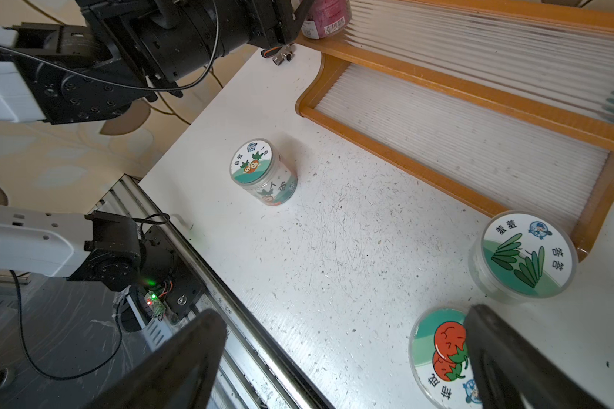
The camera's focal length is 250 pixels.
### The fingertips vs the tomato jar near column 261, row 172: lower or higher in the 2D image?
lower

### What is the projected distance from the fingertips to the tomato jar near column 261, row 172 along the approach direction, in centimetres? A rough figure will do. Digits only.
29

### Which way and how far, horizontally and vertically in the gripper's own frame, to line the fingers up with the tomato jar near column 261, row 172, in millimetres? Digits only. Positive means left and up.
(125, -73)

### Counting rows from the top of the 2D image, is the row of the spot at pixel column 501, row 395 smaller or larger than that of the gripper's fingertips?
larger

